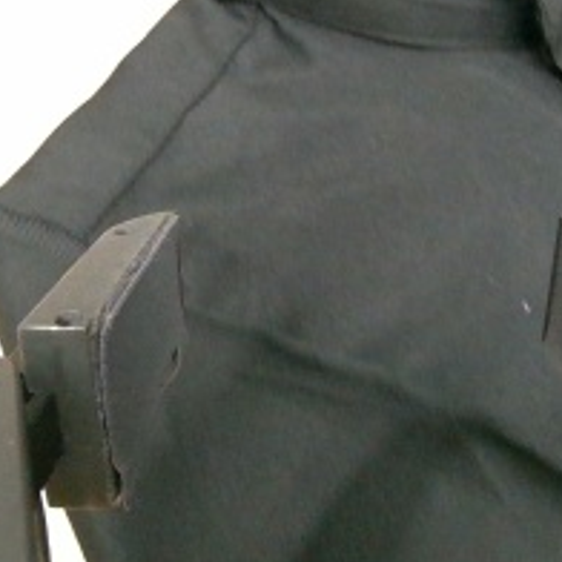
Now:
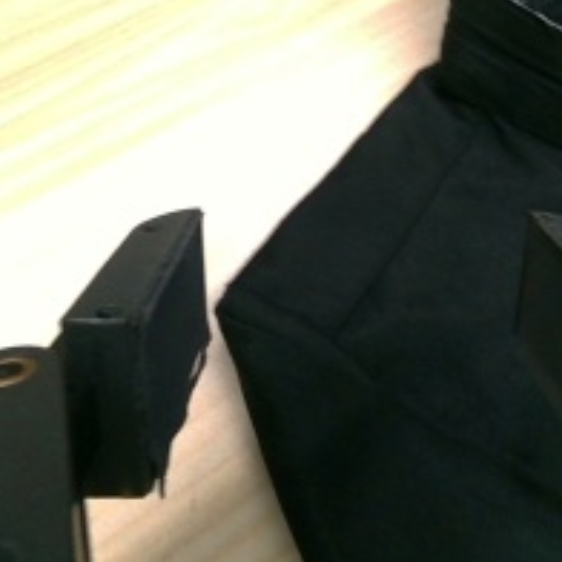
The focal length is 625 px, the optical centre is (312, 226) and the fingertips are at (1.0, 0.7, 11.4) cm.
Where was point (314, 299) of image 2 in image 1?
[72, 206]
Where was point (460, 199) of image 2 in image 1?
[236, 95]
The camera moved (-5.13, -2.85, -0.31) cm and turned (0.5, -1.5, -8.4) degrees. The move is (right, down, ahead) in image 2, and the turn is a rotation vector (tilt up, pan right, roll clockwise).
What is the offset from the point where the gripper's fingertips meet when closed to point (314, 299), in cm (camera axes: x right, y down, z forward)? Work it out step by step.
Match in image 1: (72, 206)
Lens distortion: small
With the camera's turn undone = (72, 206) rotated by (-0.5, 1.5, 8.4) degrees = (96, 178)
Disparity in x = 96 - 314 = -218 px
Pixels from centre = 96 - 312 = -216 px
Depth = (focal length · move right - pixels from centre · move ahead) / disparity = (625 · (-5.13) - (-216) · (-0.31)) / (-218) = (-3206.25 - 66.96) / (-218) = -3273.21 / (-218) = 15.0 cm
Right of the camera = (x - centre x) · depth / focal length = (314 - 312) · 15.0 / 625 = 0.0 cm
Down from the camera = (y - centre y) · depth / focal length = (299 - 226) · 15.0 / 625 = 1.8 cm
From the fingertips = (right, down, depth) - fingertips = (0.0, 1.8, 15.0) - (1.0, 0.7, 11.4) = (-1.0, 1.1, 3.6) cm
Between the fingers? no
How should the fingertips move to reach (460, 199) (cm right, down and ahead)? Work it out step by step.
Match in image 1: (236, 95)
Lens distortion: small
With the camera's turn undone = (236, 95) rotated by (-0.5, 1.5, 8.4) degrees = (272, 93)
Disparity in x = 272 - 460 = -188 px
Pixels from centre = 272 - 312 = -40 px
Depth = (focal length · move right - pixels from centre · move ahead) / disparity = (625 · (-5.13) - (-40) · (-0.31)) / (-188) = (-3206.25 - 12.4) / (-188) = -3218.65 / (-188) = 17.1 cm
Right of the camera = (x - centre x) · depth / focal length = (460 - 312) · 17.1 / 625 = 4.0 cm
Down from the camera = (y - centre y) · depth / focal length = (199 - 226) · 17.1 / 625 = -0.7 cm
From the fingertips = (right, down, depth) - fingertips = (4.0, -0.7, 17.1) - (1.0, 0.7, 11.4) = (3.0, -1.4, 5.7) cm
Between the fingers? no
